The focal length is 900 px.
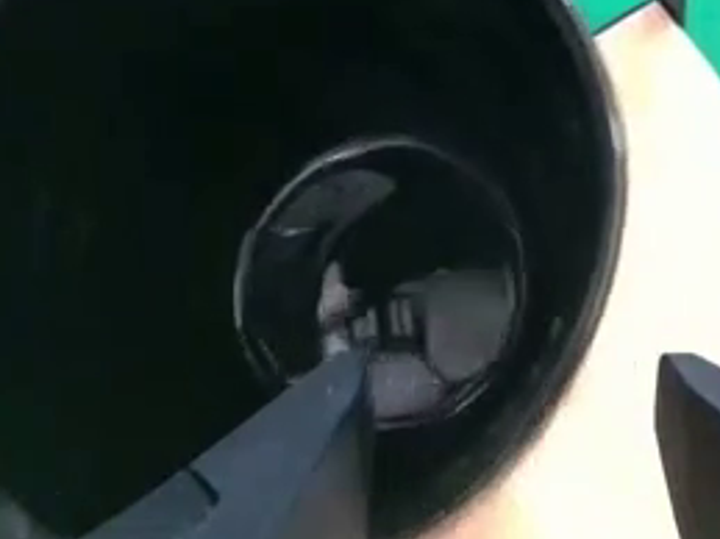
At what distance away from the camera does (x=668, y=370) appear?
0.099 meters

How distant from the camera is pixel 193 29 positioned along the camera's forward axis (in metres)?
0.165

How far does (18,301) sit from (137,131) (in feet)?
0.124

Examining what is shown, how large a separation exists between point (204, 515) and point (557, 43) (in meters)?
0.087

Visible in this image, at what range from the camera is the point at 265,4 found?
163 millimetres

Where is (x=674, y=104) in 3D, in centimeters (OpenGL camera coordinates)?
(7.3, 3.8, -20.1)

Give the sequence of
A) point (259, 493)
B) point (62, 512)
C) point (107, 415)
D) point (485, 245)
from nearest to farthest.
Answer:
point (259, 493), point (62, 512), point (107, 415), point (485, 245)

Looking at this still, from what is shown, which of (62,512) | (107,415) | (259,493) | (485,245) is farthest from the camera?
(485,245)

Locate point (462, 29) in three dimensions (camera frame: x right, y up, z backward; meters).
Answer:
(0.018, 0.041, -0.152)

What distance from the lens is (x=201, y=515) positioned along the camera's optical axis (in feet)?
0.227

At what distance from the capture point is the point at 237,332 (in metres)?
0.194

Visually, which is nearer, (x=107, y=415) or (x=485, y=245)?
(x=107, y=415)

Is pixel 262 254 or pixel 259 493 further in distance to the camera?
pixel 262 254

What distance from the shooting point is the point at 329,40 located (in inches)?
6.70

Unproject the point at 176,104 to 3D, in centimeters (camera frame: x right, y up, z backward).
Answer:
(-3.4, 3.1, -17.3)

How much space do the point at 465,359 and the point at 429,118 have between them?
0.050 meters

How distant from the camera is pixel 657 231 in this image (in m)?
0.195

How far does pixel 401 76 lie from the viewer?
175 mm

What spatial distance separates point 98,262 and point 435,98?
70 millimetres

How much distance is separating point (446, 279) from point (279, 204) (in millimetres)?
40

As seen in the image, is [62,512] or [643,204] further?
[643,204]

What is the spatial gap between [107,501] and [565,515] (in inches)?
3.74

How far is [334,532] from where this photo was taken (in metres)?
0.085
